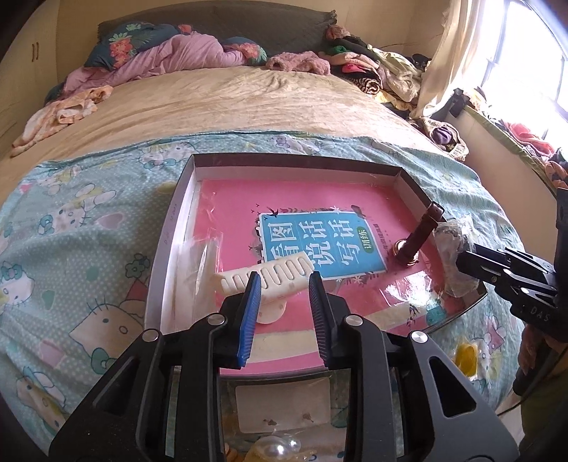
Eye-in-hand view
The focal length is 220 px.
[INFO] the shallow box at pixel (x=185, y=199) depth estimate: 20.4 cm
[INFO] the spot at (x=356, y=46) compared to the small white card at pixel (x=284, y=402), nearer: the small white card at pixel (x=284, y=402)
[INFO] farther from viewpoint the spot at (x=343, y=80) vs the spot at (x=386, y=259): the spot at (x=343, y=80)
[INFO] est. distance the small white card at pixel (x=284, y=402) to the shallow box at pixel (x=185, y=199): 19.8 cm
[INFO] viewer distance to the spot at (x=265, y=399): 10.9 cm
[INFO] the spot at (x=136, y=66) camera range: 77.4 cm
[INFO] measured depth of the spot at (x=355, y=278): 19.1 cm
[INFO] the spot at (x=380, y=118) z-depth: 65.3 cm
